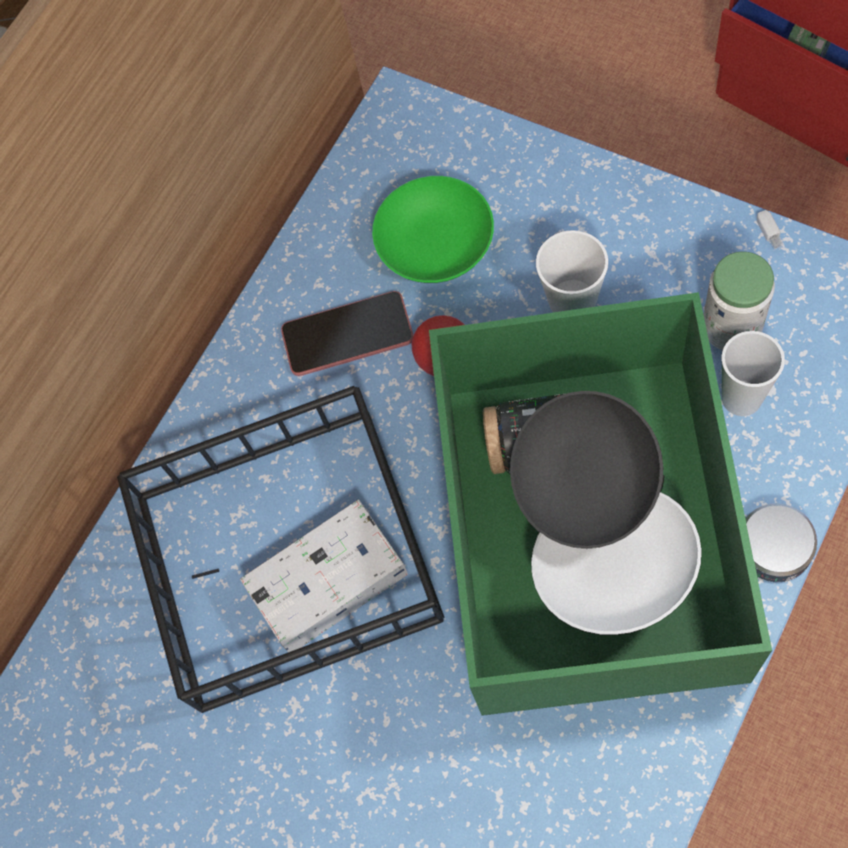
(1) distance from camera to the plug seen at x=769, y=229? (in feet)
Solution: 5.3
(2) How far is the point at x=170, y=751 from me, looking through this camera? (in feet)
Solution: 4.8
(3) Quick one: depth of the jar seen at x=738, y=297? (in feet)
Solution: 4.8
(4) depth of the bowl seen at x=622, y=574
(in feet)
Solution: 4.7
(5) Q: distance between the point at x=350, y=263 and the point at x=170, y=751? (in feet)
Solution: 2.1
(6) What's the distance between the box seen at x=324, y=577 and the jar seen at x=738, y=297? (in feet)
Solution: 1.9
